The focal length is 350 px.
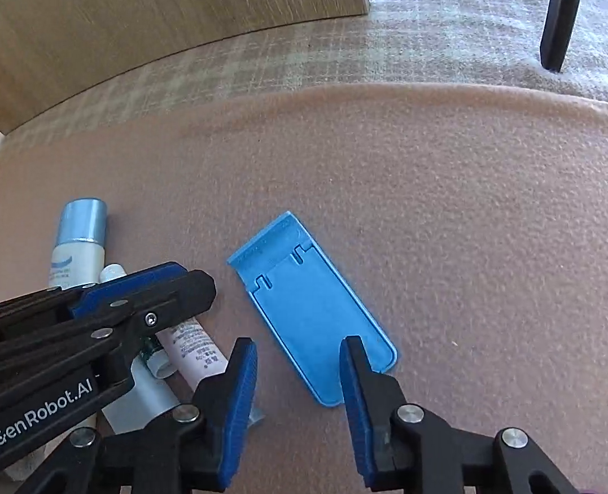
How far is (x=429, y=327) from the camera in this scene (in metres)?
0.124

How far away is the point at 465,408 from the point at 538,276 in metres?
0.058

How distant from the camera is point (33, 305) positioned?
0.386ft

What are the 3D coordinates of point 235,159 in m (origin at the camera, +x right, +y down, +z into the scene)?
(-0.036, -0.047, 0.179)

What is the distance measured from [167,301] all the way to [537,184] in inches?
6.23

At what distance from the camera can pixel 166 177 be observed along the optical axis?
0.635ft

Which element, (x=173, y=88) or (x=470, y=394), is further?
(x=173, y=88)

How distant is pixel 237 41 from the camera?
8.60 inches

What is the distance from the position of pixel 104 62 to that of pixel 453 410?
0.362 m

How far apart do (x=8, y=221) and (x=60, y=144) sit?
10.7cm

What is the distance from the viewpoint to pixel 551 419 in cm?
9.6

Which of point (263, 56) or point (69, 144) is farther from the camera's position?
point (69, 144)

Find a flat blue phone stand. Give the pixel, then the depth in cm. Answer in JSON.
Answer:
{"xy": [313, 313], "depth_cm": 13.5}

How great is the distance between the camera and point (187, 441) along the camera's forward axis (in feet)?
0.223

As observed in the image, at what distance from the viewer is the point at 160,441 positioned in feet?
0.209

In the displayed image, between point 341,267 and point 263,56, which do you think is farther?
point 263,56

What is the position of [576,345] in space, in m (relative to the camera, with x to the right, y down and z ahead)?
(0.106, 0.037, 0.101)

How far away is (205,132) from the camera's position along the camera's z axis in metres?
0.193
